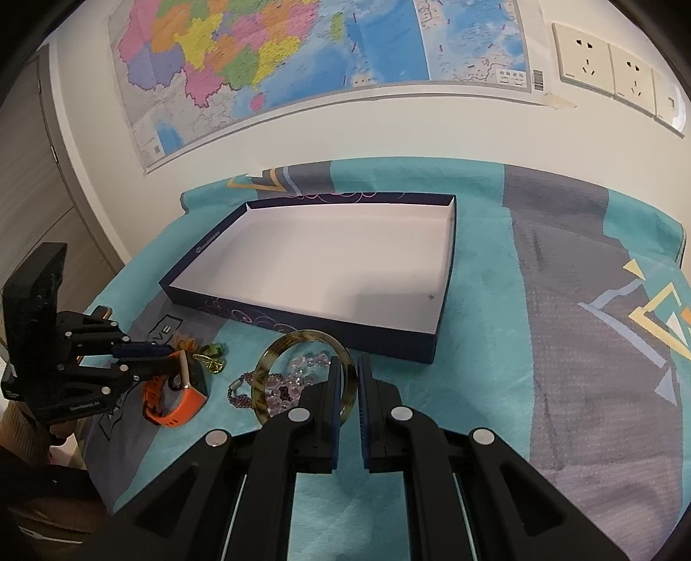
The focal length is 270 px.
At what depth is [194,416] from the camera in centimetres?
16.5

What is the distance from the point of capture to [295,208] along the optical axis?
0.341m

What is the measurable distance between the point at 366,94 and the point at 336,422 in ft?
1.262

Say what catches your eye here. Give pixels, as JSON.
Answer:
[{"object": "mottled olive bangle", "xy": [263, 367]}, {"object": "map", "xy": [258, 56]}]

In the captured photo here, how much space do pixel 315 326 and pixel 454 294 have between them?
11.1 centimetres

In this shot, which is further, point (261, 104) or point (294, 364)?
point (261, 104)

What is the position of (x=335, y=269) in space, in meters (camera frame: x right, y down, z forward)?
(-0.011, -0.027, 0.249)

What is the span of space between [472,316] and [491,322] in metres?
0.015

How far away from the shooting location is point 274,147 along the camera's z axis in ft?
1.305

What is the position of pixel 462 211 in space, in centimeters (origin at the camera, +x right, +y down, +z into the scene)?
(13.5, -10.2, 27.8)

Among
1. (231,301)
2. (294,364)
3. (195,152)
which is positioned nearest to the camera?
(294,364)

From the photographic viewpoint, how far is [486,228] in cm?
24.8

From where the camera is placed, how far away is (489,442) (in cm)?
6.1

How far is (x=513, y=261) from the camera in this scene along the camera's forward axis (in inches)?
8.20

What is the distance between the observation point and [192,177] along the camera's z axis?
0.517 m

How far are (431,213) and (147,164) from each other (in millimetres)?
787

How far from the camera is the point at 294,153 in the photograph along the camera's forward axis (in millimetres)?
396

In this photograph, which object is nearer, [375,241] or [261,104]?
[375,241]
